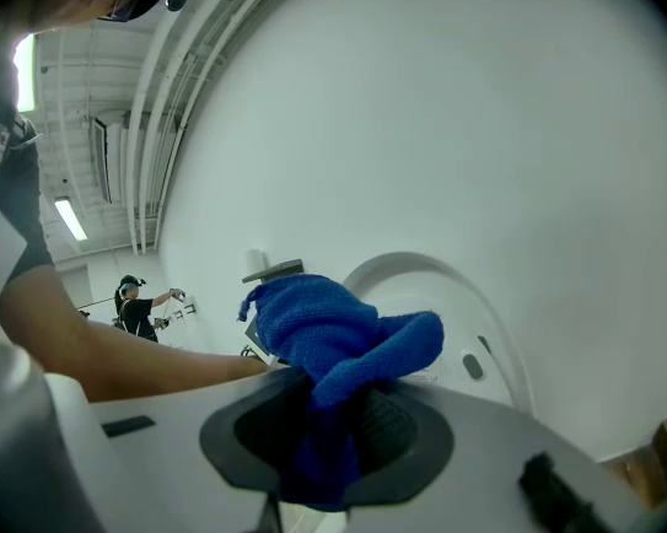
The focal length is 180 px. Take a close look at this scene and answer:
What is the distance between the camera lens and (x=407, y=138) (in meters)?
0.384

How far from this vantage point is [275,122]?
2.044 feet

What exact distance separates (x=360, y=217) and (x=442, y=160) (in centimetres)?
24.4

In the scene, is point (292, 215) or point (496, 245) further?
point (292, 215)

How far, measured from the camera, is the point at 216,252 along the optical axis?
1062mm

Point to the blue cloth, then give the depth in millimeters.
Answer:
(337, 330), 95 millimeters

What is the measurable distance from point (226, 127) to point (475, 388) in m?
1.444

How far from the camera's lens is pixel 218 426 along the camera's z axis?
4.0cm

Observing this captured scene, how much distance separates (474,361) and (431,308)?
115 mm

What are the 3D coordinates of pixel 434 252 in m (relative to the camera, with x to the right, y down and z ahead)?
(0.229, -0.034, 0.395)

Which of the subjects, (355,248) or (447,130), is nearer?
(447,130)

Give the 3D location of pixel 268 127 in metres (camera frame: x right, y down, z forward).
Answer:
(-0.264, -0.581, 0.650)

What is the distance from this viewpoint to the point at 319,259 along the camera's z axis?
595mm

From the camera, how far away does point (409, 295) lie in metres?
0.318

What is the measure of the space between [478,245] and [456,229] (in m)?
0.058

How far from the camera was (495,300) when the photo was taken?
33.0cm

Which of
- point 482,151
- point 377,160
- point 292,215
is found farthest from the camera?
point 292,215

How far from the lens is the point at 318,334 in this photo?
9.4cm
